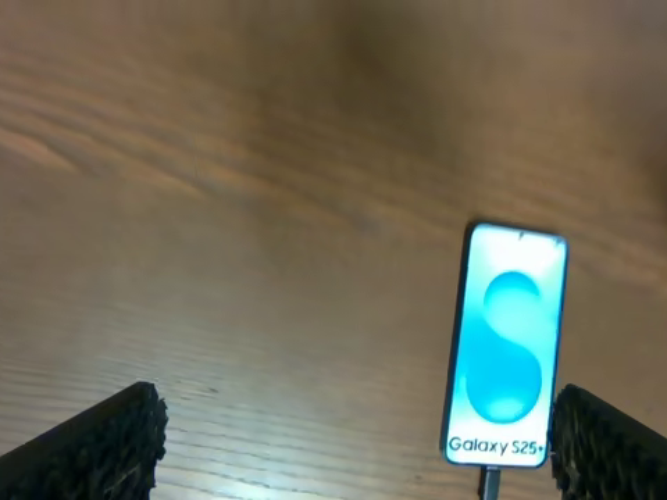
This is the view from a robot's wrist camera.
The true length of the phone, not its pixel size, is 16 cm.
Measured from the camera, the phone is 30 cm away.
